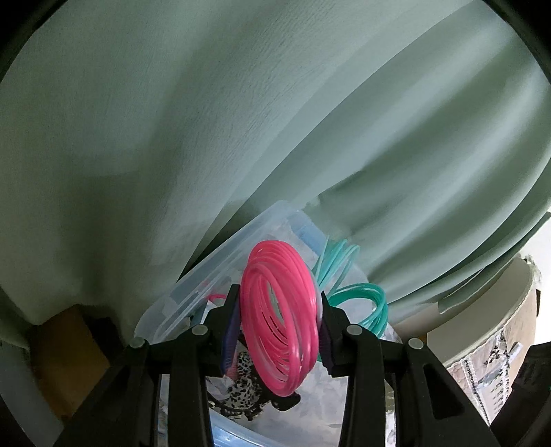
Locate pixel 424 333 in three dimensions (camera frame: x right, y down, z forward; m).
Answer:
(0.529, 0.342, 0.546)

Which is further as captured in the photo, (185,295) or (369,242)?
(369,242)

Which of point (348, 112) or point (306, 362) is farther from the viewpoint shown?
point (348, 112)

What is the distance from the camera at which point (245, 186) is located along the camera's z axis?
33.2 cm

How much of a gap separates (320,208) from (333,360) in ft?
1.743

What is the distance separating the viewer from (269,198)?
47.8 cm

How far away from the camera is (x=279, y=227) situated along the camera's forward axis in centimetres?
33.1

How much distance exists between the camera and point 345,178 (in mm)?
485

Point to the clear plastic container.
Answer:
(207, 272)

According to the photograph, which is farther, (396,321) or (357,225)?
(396,321)

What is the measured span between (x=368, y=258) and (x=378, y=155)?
0.913ft

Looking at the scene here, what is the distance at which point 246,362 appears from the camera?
0.243 metres

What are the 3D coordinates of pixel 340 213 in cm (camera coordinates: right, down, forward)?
(17.3, -6.2, 53.8)

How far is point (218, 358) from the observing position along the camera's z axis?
0.064 metres

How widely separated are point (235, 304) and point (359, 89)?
16.22 inches

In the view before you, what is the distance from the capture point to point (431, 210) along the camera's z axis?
422 mm

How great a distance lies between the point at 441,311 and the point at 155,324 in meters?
0.676

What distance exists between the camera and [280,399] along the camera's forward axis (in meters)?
0.197
